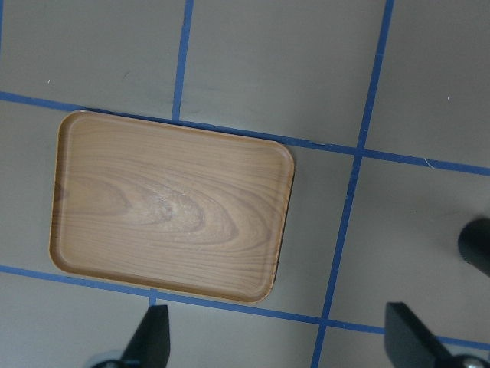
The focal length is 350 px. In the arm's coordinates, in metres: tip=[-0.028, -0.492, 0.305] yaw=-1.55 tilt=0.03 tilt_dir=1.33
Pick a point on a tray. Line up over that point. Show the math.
Tray: at (162, 206)
Going straight down, the gripper lands at: (265, 203)
Error right in the image ≈ -0.138 m
Error up in the image ≈ -0.003 m
Image right, in the arm's axes = (cos(yaw), sin(yaw)) = (cos(-1.55), sin(-1.55)) = (0.021, -1.000)
Image up, in the arm's axes = (-sin(yaw), cos(yaw)) = (1.000, 0.021)
Move = error right × image right + error up × image up = -0.138 × (0.021, -1.000) + (-0.003) × (1.000, 0.021) = (-0.006, 0.138) m
Target = tip + move = (-0.028, -0.492) + (-0.006, 0.138) = (-0.034, -0.354) m
Length of the move = √((-0.006)² + 0.138²) = 0.138 m
Lined up already (within 0.02 m)? 0.138 ≥ 0.02, so no
